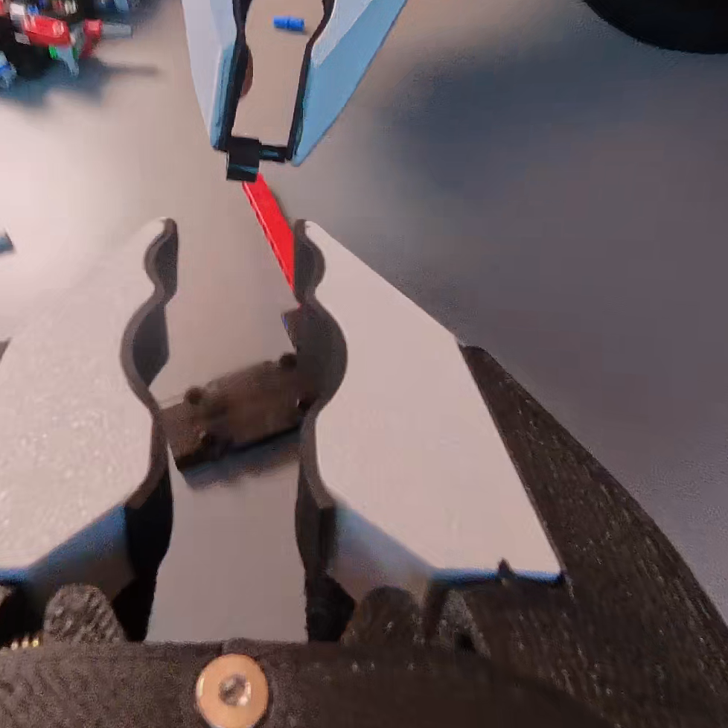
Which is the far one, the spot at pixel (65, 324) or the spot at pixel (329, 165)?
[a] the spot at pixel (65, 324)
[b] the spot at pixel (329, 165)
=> [b] the spot at pixel (329, 165)
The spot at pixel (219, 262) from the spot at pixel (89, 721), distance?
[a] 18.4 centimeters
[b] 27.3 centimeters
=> [a] 18.4 centimeters
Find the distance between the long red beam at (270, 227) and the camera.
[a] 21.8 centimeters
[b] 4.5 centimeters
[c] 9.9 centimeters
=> [a] 21.8 centimeters
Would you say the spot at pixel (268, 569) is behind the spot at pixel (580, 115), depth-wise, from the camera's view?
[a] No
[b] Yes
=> [a] No
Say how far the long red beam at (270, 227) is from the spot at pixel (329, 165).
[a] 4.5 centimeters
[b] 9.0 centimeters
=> [a] 4.5 centimeters
